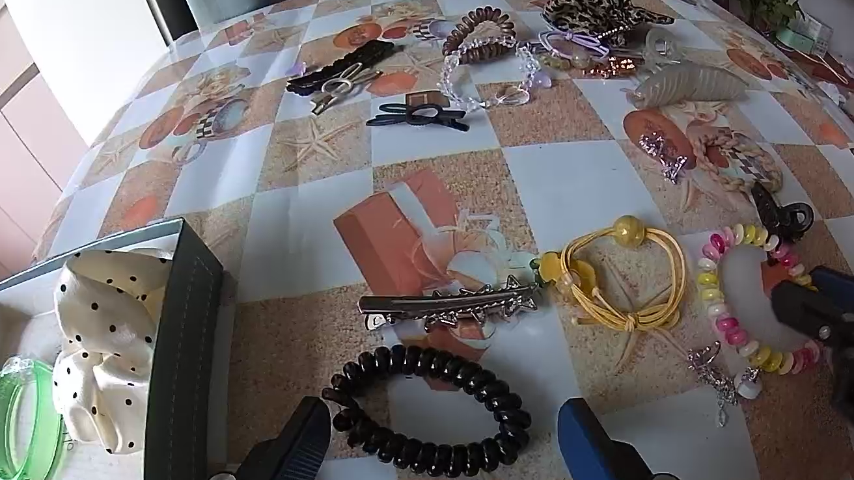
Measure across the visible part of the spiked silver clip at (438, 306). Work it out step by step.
Physical span ≈ 6.2 cm
Edge pixels: (365, 317), (536, 293)
Span in the image = √((536 − 365)² + (317 − 293)²) = 173 px
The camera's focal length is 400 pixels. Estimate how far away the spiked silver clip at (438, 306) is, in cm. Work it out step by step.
Depth = focal length × physical span ÷ span in the image = 400 × 6.2 ÷ 173 = 14.3 cm
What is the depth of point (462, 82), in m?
0.220
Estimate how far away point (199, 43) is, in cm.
33.5
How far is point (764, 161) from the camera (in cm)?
17.5
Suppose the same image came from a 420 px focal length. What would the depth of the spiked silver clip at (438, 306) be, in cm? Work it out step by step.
Depth = focal length × physical span ÷ span in the image = 420 × 6.2 ÷ 173 = 15.1 cm
